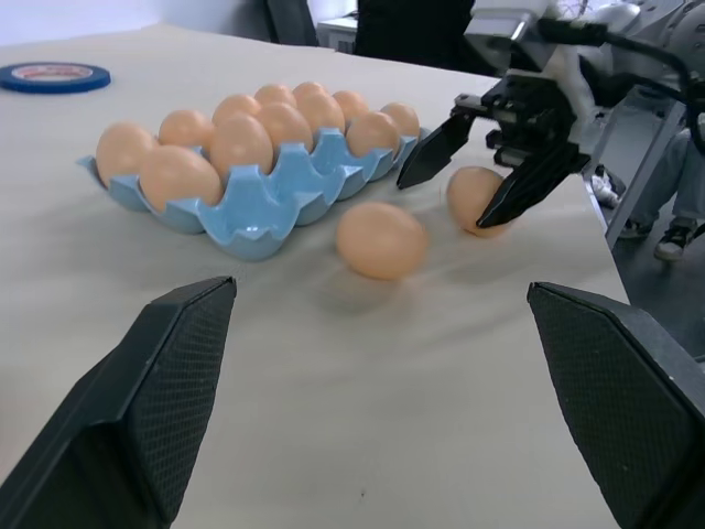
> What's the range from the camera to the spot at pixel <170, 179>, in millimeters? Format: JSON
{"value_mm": 222}
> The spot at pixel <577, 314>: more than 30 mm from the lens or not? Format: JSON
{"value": true}
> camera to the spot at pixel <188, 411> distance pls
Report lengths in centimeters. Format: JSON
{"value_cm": 7.4}
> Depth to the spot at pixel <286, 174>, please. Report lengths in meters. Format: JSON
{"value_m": 0.266}
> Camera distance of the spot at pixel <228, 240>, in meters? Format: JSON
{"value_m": 0.220}
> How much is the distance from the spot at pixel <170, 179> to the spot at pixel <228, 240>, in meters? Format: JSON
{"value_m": 0.045}
